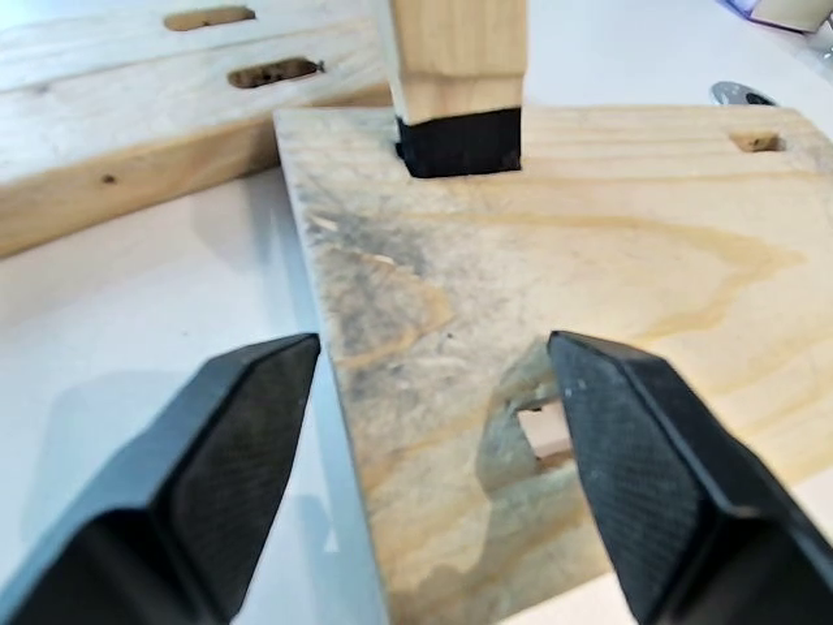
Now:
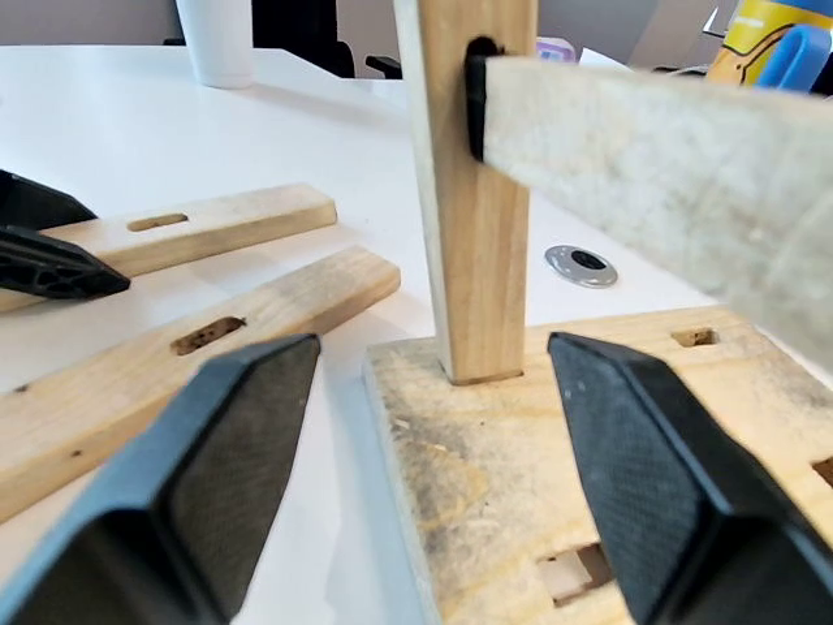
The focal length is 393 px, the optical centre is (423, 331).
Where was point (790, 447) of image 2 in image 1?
out of view
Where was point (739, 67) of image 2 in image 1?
out of view
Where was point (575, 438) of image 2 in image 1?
on the gripper
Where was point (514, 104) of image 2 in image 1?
out of view
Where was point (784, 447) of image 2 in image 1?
out of view
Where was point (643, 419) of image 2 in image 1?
on the gripper
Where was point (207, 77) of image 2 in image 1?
out of view
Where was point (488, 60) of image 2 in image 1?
out of view
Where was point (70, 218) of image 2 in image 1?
out of view
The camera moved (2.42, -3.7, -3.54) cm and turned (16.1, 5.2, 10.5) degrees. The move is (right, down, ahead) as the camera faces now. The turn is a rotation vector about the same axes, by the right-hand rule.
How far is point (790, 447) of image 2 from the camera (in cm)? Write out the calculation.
Match in image 1: out of view, so can't triangulate
Depth by eye ~ 17.1 cm
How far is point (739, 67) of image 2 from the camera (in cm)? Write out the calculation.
Match in image 1: out of view, so can't triangulate
Depth by eye ~ 37.5 cm
